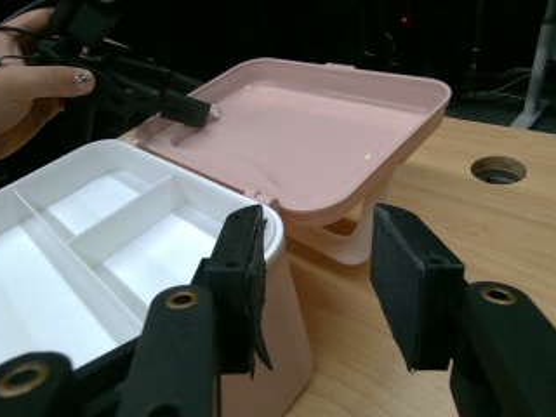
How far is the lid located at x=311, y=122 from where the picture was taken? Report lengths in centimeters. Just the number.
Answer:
30.4
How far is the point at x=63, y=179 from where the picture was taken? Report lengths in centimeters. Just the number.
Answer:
29.2
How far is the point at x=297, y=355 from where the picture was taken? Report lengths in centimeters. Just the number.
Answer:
22.3
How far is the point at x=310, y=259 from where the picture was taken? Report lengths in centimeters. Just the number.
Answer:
33.3
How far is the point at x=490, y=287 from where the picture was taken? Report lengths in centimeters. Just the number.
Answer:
6.7
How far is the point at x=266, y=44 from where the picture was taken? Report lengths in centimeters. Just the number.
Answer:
159.3
